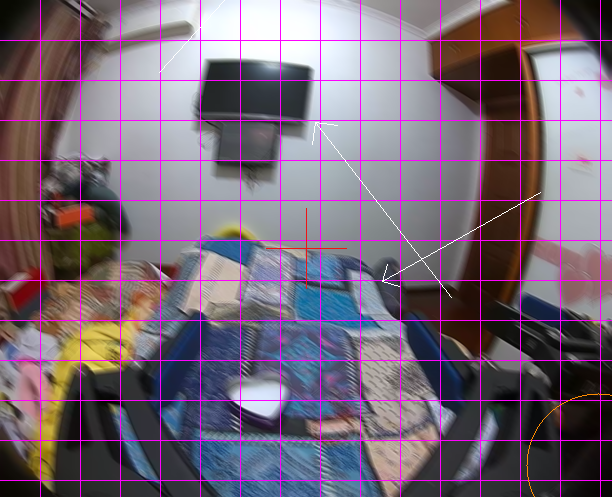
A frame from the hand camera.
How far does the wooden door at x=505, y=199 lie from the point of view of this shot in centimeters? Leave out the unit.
144.8
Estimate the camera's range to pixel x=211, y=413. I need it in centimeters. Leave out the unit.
27.0
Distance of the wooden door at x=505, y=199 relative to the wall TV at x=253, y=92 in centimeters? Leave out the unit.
214.7
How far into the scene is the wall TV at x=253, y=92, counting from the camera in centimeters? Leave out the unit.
127.5
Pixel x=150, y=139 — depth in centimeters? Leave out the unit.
128.2
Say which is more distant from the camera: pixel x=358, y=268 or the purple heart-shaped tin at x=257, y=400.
pixel x=358, y=268
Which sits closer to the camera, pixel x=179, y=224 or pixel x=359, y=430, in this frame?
pixel x=359, y=430
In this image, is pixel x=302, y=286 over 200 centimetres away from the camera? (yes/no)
no
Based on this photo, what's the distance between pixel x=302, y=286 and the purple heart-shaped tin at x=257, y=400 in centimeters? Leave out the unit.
56.2
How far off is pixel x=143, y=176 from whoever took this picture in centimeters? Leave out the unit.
134.9
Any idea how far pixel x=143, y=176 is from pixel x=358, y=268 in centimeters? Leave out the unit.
156.7
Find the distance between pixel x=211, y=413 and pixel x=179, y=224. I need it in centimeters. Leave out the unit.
151.9
